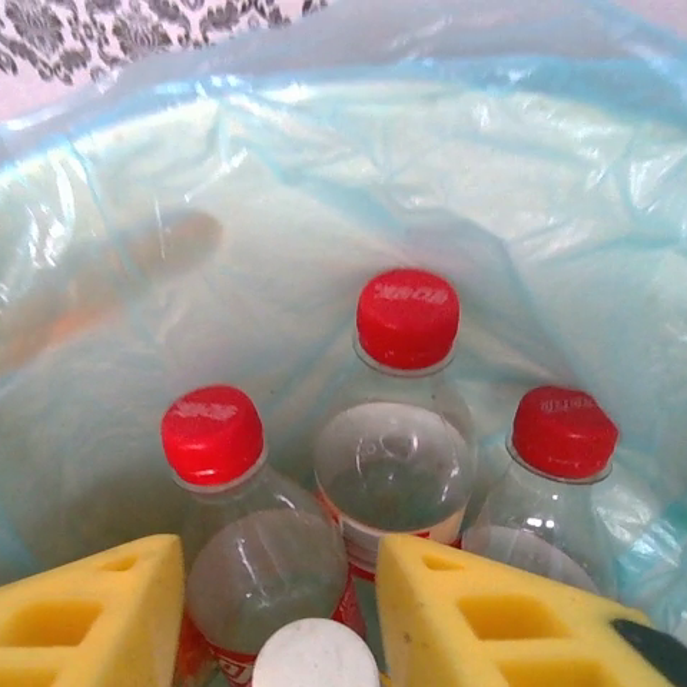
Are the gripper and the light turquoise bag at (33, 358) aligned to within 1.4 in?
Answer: no
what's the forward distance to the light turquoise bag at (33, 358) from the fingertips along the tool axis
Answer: 2.0 in
